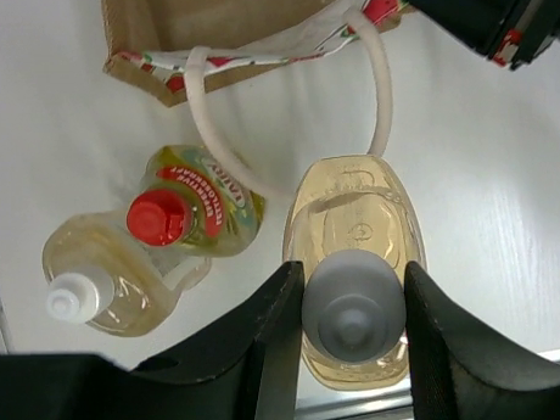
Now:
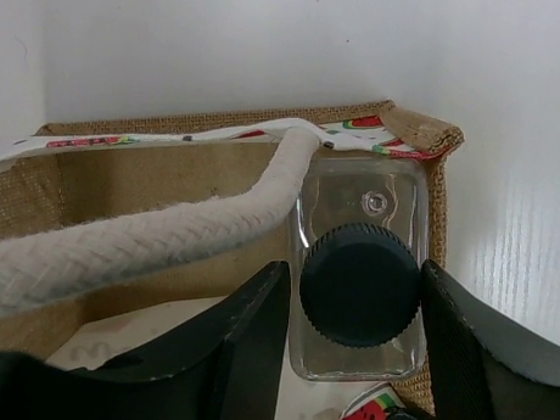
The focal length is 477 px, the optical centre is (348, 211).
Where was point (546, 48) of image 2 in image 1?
out of view
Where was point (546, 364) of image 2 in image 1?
on the gripper
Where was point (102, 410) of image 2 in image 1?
on the gripper
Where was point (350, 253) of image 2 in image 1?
moved
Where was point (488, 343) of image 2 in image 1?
on the gripper
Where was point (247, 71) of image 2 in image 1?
out of view
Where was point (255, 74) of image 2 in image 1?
out of view
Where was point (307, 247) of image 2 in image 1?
moved
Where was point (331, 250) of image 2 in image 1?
moved
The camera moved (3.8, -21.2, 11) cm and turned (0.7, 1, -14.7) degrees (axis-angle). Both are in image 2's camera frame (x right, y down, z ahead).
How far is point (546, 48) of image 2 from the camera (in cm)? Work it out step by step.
In image 1: out of view, so can't triangulate
Estimated depth ≈ 30.2 cm
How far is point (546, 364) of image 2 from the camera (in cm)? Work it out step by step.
In image 1: it moves with the camera, so can't triangulate
Estimated depth ≈ 7.3 cm
